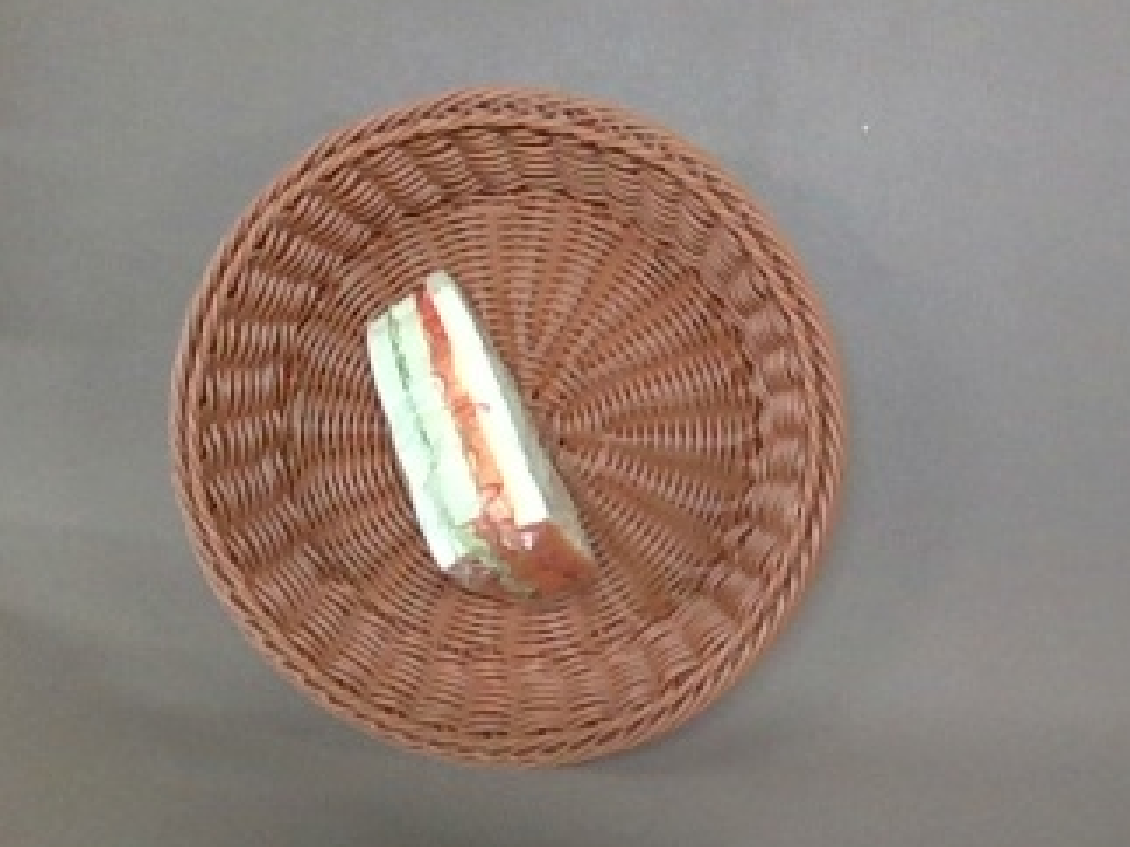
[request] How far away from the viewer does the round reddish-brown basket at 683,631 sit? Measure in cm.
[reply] 63.4
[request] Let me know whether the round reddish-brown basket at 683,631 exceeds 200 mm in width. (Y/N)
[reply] Y
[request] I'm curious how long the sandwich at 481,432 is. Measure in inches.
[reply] 5.6
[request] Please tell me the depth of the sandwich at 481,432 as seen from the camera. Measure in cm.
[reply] 54.7
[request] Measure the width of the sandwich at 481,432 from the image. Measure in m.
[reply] 0.056
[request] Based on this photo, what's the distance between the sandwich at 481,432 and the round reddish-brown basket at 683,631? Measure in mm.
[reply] 145
